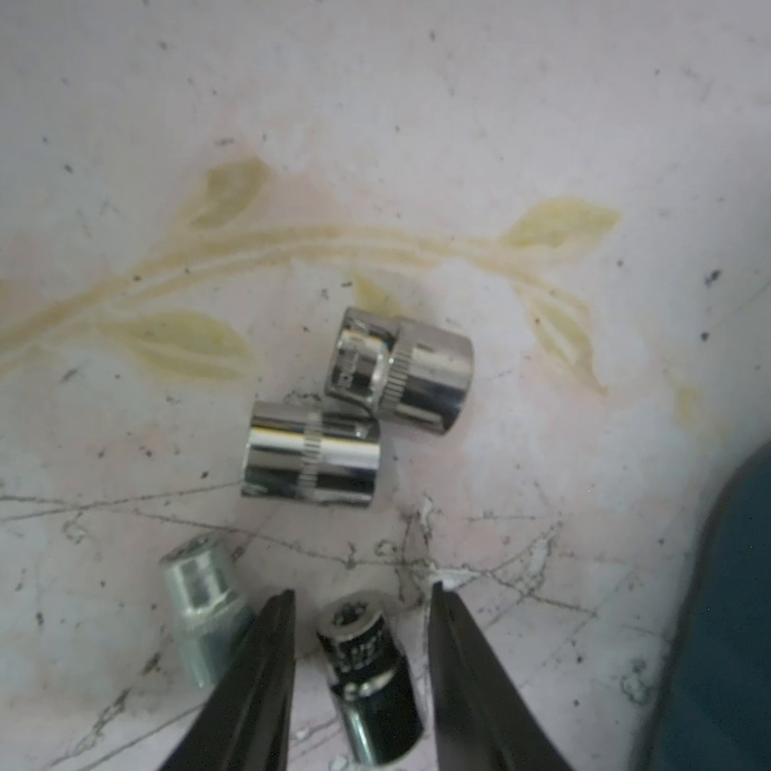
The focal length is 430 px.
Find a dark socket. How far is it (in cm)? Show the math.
Pixel: (371, 675)
Edge pixels: (329, 690), (409, 670)
Apparent size = sqrt((409 - 329)^2 + (690 - 670)^2) = 82 px
True size: about 1.8 cm
Depth = focal length * true size / apparent size = 430 * 1.8 / 82 = 9.4 cm
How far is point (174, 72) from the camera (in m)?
0.086
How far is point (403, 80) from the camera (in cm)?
9.3
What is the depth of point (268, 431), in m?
0.080
